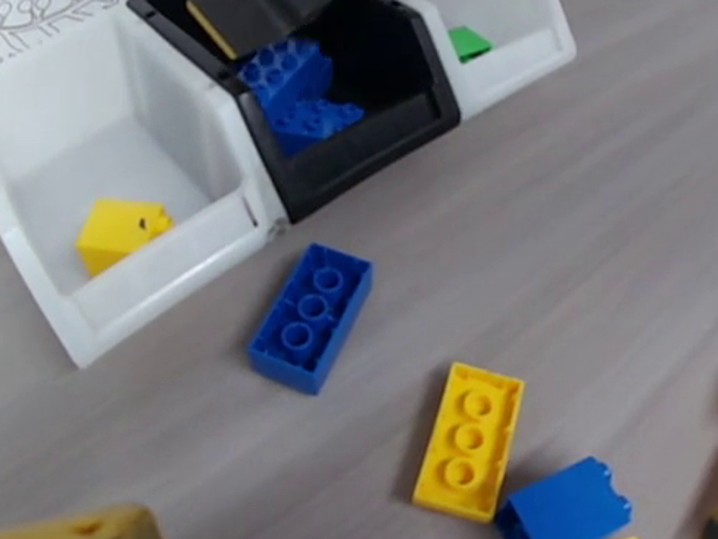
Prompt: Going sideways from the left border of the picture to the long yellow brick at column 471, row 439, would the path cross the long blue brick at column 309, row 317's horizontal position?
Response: yes

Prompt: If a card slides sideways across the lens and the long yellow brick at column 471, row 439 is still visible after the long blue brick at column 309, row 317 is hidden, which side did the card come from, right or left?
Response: left

